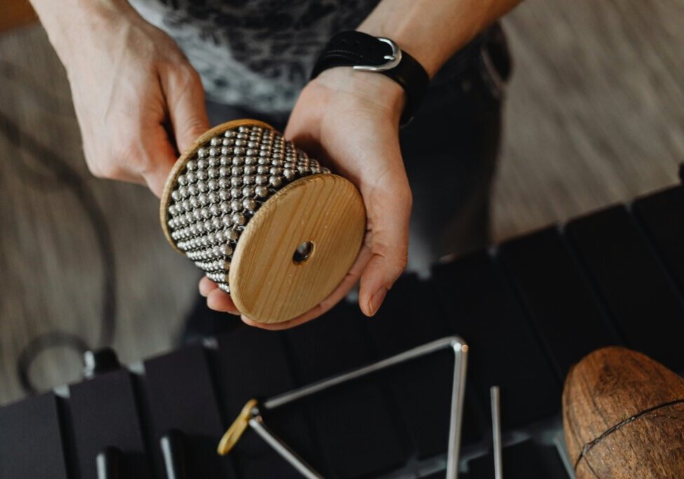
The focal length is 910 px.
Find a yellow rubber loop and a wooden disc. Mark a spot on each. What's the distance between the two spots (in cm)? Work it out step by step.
Yellow rubber loop: pixel (236, 428), depth ≈ 53.2 cm
Wooden disc: pixel (280, 241), depth ≈ 47.8 cm
Difference in the image plane ≈ 11.3 cm
Depth difference = 53.2 - 47.8 = 5.4 cm
Total distance = sqrt(difference in the image plane^2 + depth difference^2) = sqrt(11.3^2 + 5.4^2) = 12.5 cm
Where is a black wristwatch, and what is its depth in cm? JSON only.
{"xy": [376, 62], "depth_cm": 54.3}
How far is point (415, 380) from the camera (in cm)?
55.6
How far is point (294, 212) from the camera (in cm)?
47.4
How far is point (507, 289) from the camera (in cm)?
58.2
